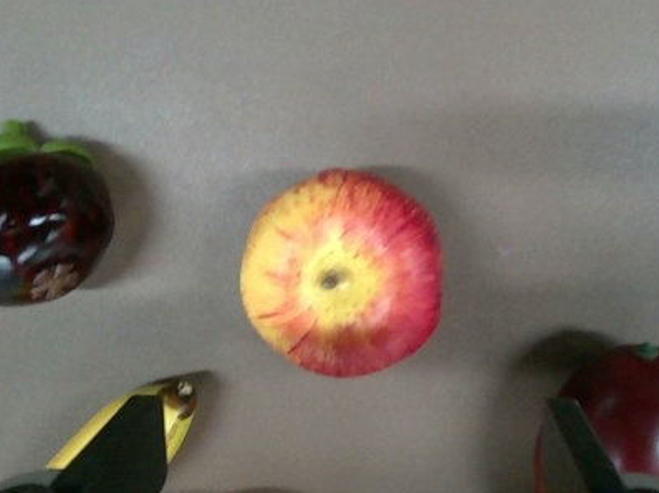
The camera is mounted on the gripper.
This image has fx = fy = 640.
Input: Tell me the width of the apple at column 343, row 250 in the real world. Tell me briefly.
Output: Looks like 7 centimetres.
Input: Say the depth of the apple at column 343, row 250. Tell me briefly.
Output: Close to 21 centimetres.
Input: Estimate the distance from the camera to the dark round fruit at column 19, row 229. Tell me briefly.
Output: Its depth is about 22 centimetres.
